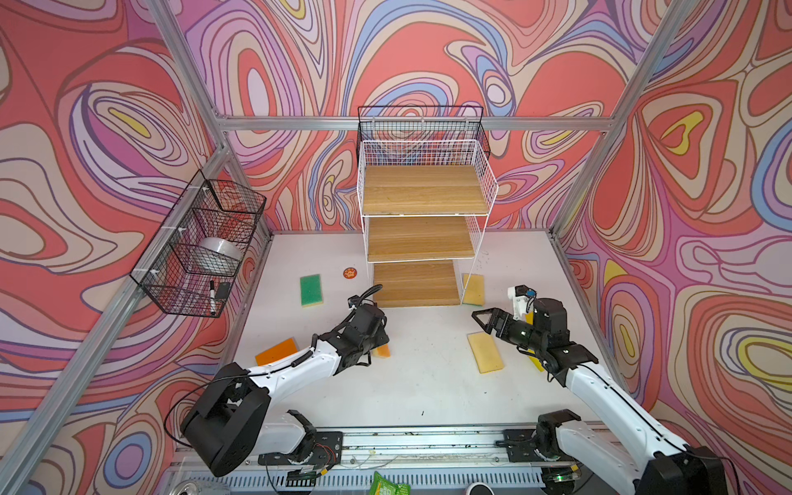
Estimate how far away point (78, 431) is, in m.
0.518
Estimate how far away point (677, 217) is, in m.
0.730
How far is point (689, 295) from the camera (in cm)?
69.6
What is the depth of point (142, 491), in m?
0.642
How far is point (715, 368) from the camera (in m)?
0.640
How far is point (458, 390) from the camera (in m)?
0.845
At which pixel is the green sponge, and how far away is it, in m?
(310, 285), 1.048 m
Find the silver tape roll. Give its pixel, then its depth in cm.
(218, 250), 74.0 cm
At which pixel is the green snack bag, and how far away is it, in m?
(379, 485), 0.682 m
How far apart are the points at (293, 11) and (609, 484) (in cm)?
119.4
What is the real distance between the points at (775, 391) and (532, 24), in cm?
93.4
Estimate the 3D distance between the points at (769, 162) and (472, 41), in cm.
67.7
